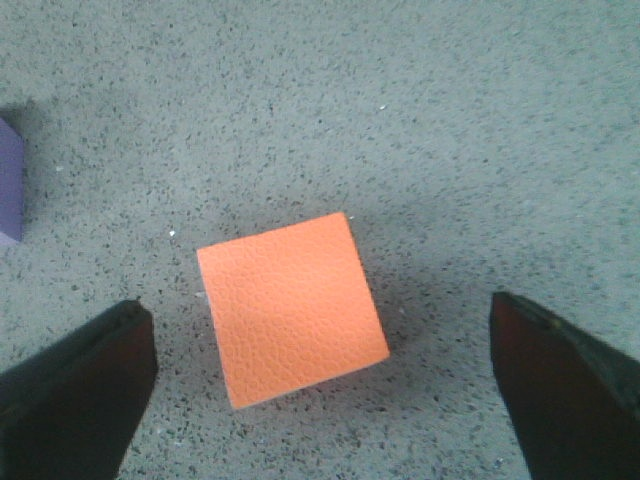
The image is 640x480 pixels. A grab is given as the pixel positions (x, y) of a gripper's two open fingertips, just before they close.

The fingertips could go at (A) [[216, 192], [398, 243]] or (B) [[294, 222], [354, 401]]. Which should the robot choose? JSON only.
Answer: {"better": "B", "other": "slips"}

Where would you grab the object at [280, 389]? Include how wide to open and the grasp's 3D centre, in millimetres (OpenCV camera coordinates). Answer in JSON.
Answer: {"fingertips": [[197, 344], [382, 288]], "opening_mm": 83, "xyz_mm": [-12, 42, 213]}

